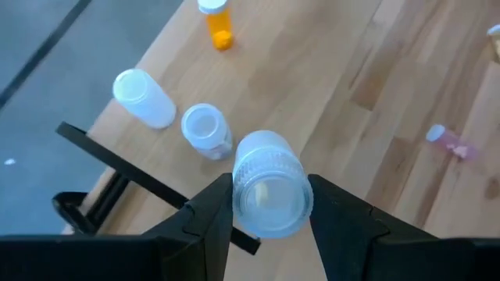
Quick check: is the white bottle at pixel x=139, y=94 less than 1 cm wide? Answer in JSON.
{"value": false}
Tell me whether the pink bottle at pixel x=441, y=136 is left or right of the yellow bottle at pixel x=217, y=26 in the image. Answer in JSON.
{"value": "right"}
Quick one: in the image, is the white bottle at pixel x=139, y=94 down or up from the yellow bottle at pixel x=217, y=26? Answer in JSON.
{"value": "down"}
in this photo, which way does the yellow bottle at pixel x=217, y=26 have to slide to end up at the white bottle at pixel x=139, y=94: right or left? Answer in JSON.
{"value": "left"}
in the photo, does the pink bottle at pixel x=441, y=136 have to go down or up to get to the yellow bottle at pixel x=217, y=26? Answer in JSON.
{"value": "up"}
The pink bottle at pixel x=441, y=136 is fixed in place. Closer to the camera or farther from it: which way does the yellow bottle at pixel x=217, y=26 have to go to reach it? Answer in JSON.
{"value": "farther"}
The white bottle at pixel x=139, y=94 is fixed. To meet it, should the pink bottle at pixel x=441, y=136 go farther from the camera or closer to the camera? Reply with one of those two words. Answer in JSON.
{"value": "closer"}
